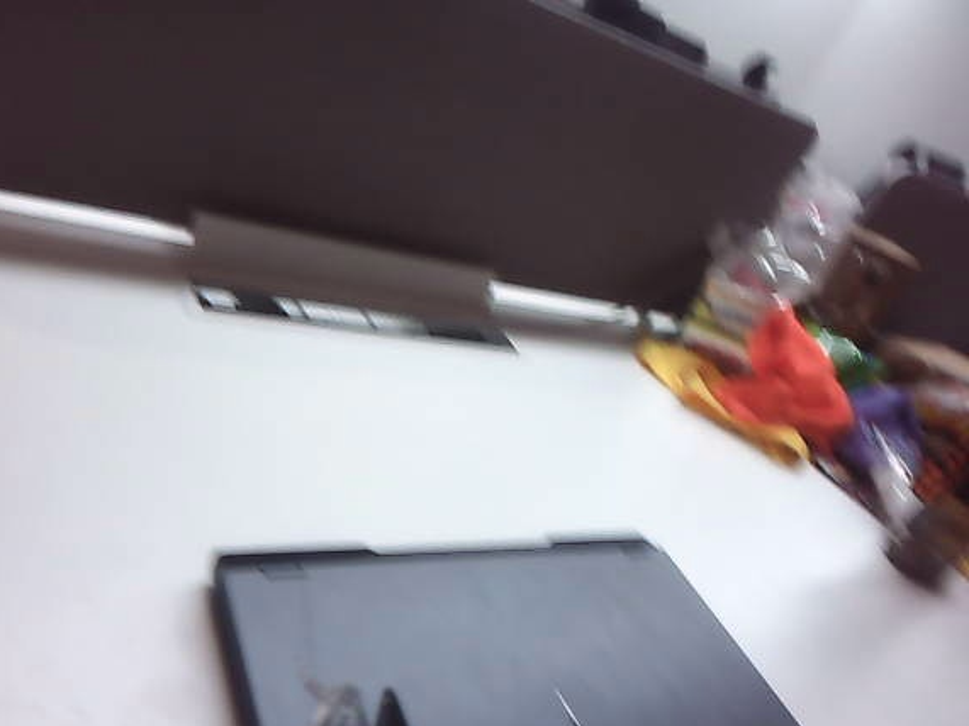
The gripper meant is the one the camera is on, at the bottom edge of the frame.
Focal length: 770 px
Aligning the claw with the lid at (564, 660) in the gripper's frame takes 8 centimetres to the right and 30 centimetres down.
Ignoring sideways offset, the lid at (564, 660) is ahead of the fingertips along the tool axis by 29 centimetres.
